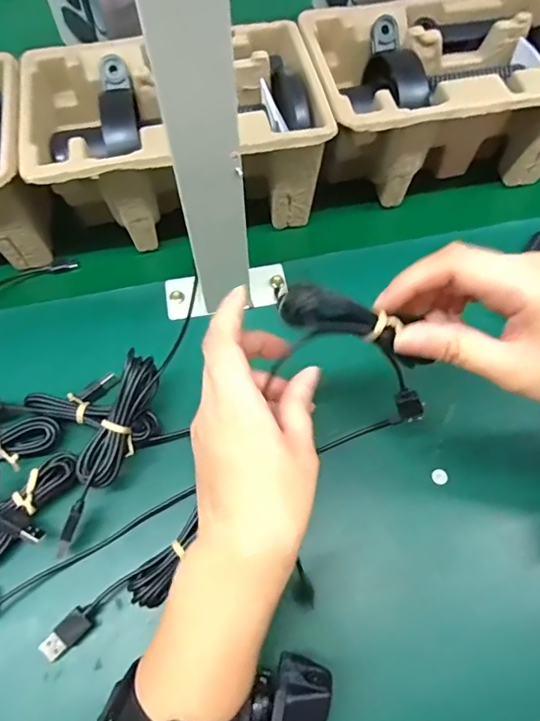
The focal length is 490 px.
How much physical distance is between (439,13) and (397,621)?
497 mm

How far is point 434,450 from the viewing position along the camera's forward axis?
0.358 meters

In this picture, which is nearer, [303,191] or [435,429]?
[435,429]

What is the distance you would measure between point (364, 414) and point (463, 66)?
12.88 inches

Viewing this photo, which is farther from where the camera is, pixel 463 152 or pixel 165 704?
pixel 463 152

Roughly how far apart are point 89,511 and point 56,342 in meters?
0.149

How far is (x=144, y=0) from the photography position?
199 mm

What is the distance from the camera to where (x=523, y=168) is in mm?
458

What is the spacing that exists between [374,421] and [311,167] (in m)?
0.205

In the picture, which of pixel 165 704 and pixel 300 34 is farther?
pixel 300 34

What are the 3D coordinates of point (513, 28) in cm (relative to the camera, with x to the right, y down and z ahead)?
(20.9, -28.5, 42.2)

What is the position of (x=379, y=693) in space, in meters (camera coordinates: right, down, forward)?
(0.073, 0.222, 0.328)

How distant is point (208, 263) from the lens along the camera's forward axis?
34.3cm

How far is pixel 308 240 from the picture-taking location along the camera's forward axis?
0.491m

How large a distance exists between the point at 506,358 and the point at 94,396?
0.277 meters

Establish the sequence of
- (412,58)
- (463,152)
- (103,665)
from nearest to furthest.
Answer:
(103,665)
(412,58)
(463,152)

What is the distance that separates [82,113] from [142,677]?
42.1 cm

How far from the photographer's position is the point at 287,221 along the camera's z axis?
1.448ft

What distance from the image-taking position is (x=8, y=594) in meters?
0.313

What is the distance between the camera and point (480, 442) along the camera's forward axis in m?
0.355

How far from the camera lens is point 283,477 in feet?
0.753

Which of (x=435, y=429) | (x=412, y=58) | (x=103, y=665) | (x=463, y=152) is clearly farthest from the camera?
(x=463, y=152)

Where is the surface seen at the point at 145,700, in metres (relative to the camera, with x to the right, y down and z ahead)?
(-0.057, 0.154, 0.222)
